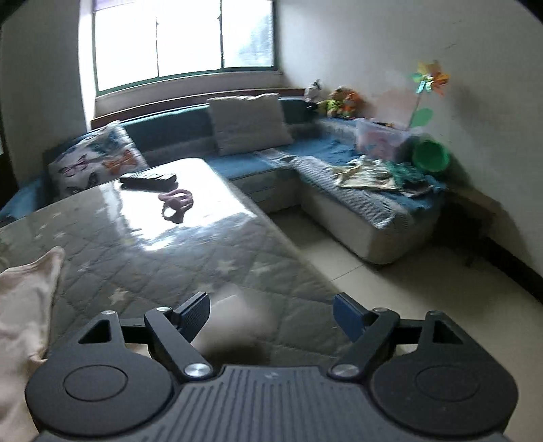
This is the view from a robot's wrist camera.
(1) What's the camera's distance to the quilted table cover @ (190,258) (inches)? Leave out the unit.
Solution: 11.4
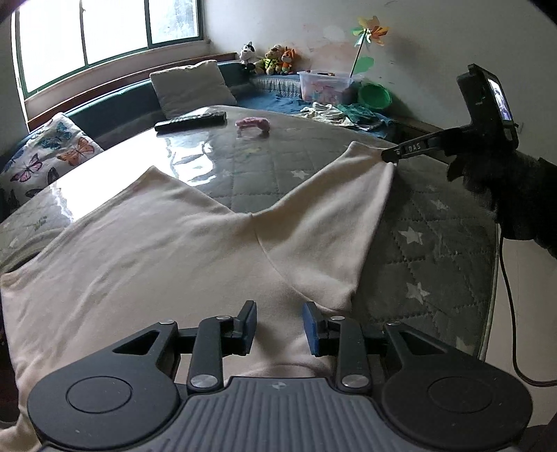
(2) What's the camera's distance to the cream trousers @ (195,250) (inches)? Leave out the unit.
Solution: 8.6
